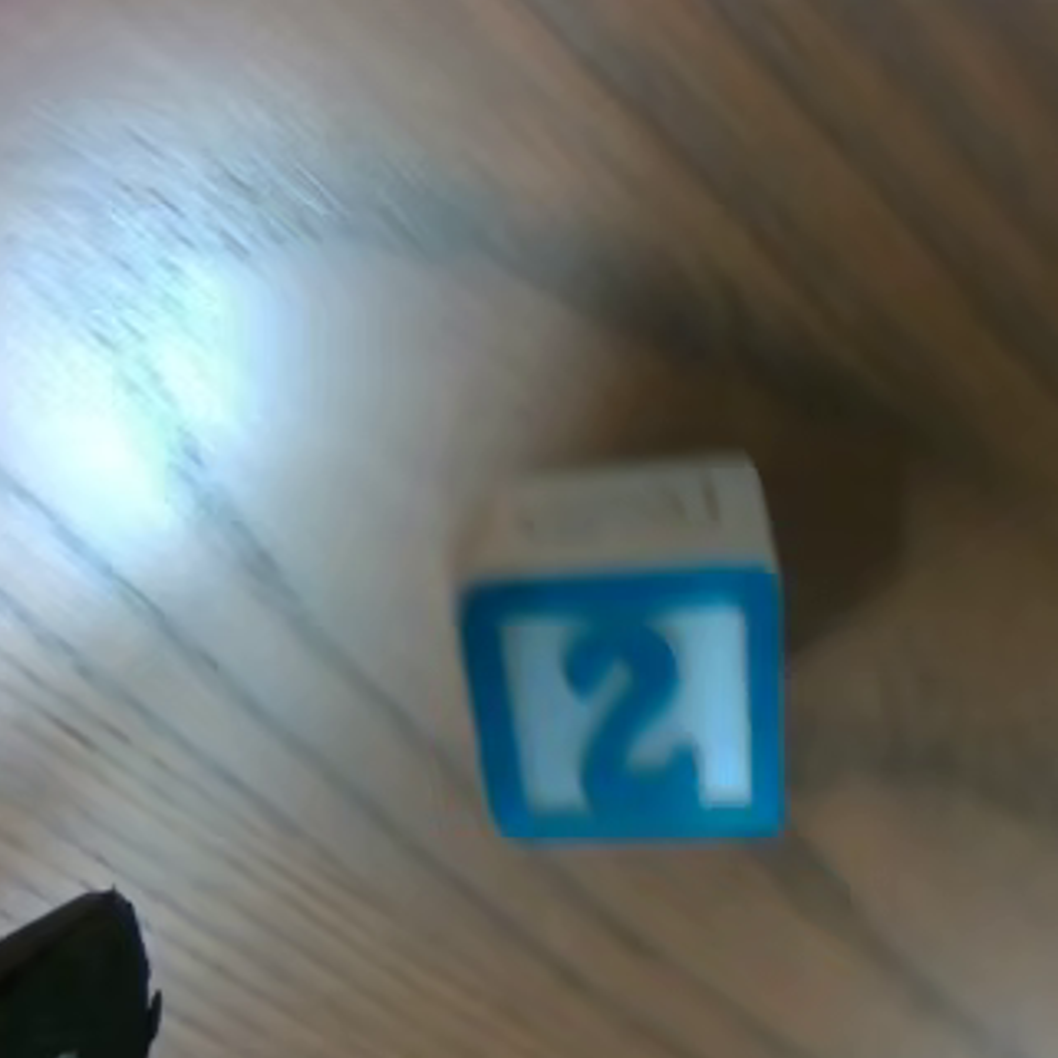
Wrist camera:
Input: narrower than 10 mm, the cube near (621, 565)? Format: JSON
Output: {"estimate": false}
